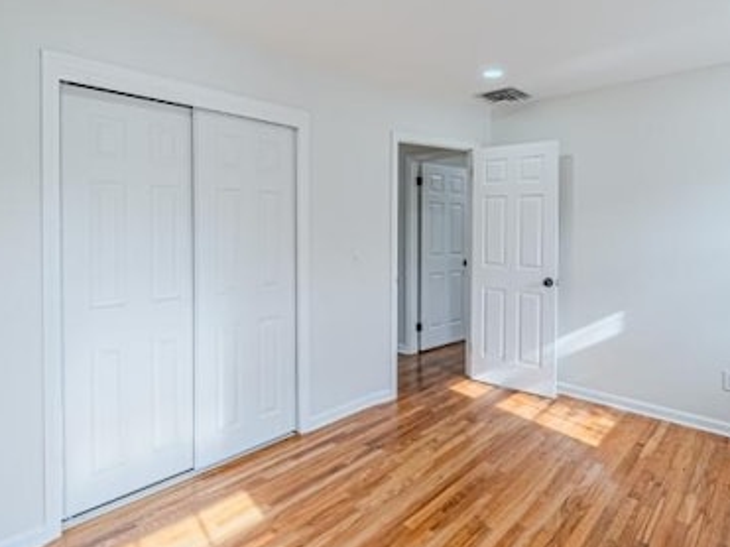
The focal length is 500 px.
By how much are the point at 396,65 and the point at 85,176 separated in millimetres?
1845

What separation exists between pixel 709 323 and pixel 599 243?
0.90 m

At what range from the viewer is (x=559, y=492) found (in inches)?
97.8

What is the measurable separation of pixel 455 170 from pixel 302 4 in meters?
3.21

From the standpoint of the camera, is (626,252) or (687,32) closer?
(687,32)

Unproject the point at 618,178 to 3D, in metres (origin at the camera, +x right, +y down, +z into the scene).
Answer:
(1.86, -0.69, 3.31)

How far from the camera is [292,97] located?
307 centimetres

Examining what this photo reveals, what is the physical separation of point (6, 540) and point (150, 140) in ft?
5.76

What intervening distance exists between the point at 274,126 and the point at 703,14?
2.40 m

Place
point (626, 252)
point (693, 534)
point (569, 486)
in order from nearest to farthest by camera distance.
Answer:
point (693, 534), point (569, 486), point (626, 252)

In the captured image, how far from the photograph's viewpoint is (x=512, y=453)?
9.58ft

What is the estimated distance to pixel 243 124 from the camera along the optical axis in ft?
9.57

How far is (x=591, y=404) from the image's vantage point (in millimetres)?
3574

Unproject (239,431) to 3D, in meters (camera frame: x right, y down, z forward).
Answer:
(-0.67, 0.88, 3.10)

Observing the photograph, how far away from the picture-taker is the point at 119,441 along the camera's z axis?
2667mm

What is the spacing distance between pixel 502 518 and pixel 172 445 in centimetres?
170

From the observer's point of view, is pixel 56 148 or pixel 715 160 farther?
pixel 715 160

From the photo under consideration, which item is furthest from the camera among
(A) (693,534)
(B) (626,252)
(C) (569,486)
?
(B) (626,252)

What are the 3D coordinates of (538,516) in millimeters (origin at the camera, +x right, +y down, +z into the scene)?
(823, 1111, 2311)

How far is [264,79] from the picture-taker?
294 centimetres

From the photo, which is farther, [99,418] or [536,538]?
[99,418]

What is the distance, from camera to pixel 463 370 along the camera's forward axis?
4530mm

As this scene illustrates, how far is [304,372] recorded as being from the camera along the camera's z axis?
131 inches
